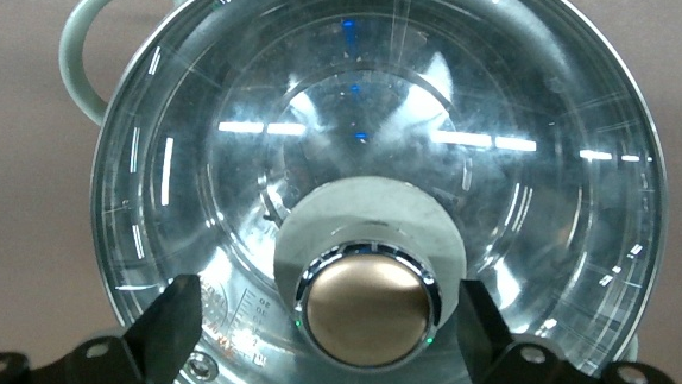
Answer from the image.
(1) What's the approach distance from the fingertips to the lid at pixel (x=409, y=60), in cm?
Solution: Around 5.1 cm.
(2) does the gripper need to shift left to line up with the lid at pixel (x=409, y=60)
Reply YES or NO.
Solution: NO.
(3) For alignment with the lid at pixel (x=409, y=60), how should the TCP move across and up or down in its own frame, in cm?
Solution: Right 3.3 cm; up 9.0 cm.
